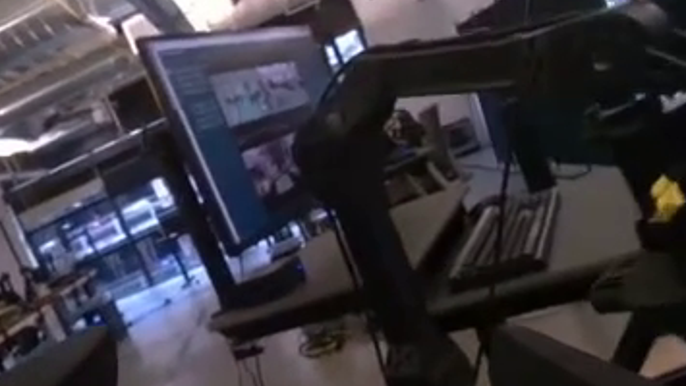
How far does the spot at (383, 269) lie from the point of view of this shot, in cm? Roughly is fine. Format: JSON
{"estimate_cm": 61}
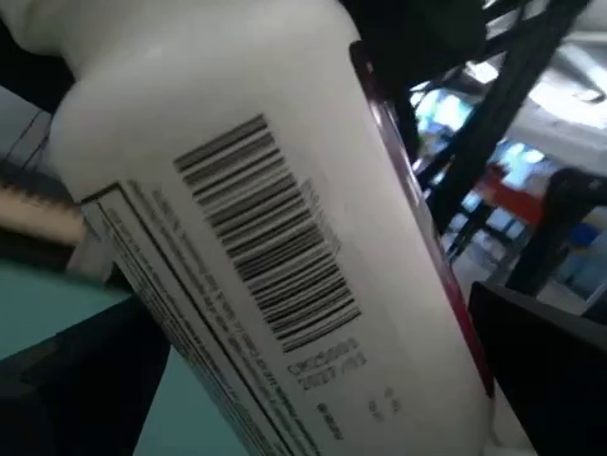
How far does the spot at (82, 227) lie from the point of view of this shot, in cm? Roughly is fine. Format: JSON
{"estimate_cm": 56}
